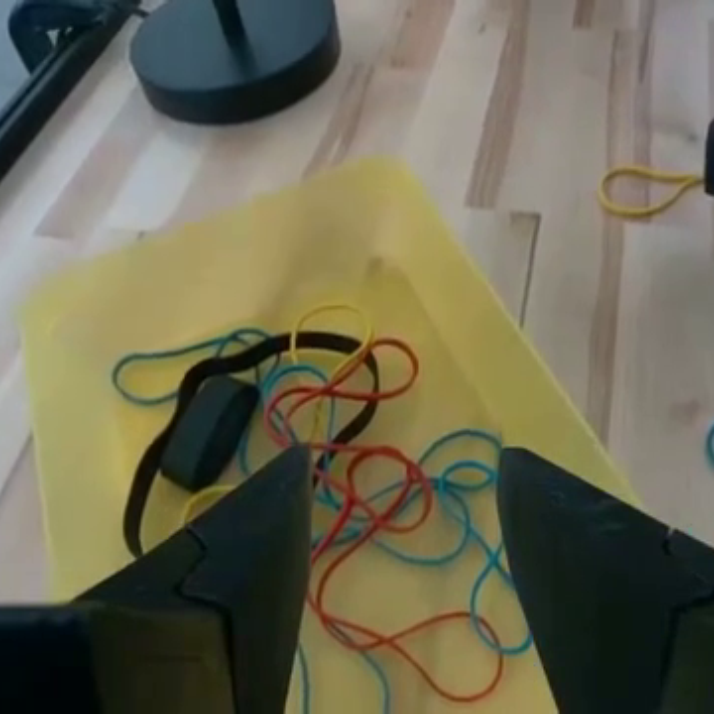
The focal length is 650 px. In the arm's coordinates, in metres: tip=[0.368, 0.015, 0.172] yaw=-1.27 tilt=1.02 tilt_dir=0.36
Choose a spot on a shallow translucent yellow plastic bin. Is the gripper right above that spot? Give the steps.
Shallow translucent yellow plastic bin: pixel (137, 326)
Going straight down, the gripper lands at: (418, 683)
Error right in the image ≈ -0.131 m
Error up in the image ≈ 0.164 m
Image right, in the arm's axes = (cos(yaw), sin(yaw)) = (cos(-1.27), sin(-1.27)) = (0.296, -0.955)
Image up, in the arm's axes = (-sin(yaw), cos(yaw)) = (0.955, 0.296)
Move = error right × image right + error up × image up = -0.131 × (0.296, -0.955) + 0.164 × (0.955, 0.296) = (0.118, 0.174) m
Target = tip + move = (0.368, 0.015) + (0.118, 0.174) = (0.486, 0.189) m
Length of the move = √(0.118² + 0.174²) = 0.210 m
Lined up (within 0.02 m)? 0.210 ≥ 0.02, so no
